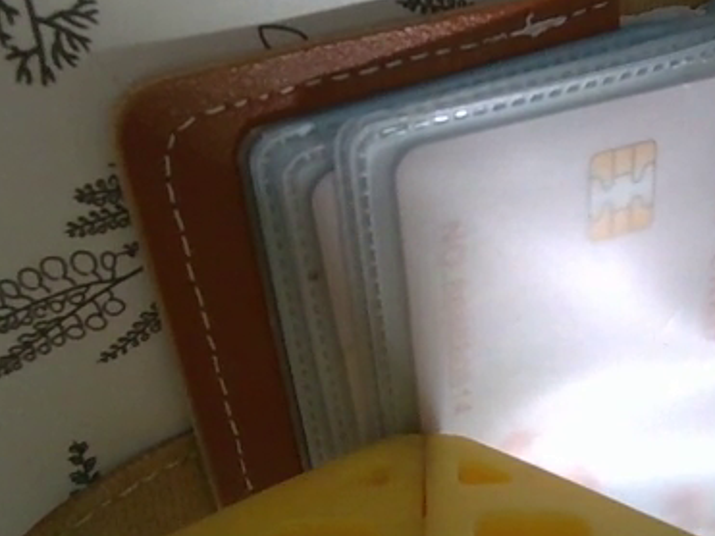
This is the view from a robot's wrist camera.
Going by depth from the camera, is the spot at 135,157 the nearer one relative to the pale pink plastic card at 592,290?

Yes

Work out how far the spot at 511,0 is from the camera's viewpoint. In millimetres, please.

78

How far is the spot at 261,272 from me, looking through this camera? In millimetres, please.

79

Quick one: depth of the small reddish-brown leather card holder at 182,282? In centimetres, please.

7.6

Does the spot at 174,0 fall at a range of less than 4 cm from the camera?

No

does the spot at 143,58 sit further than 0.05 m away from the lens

Yes

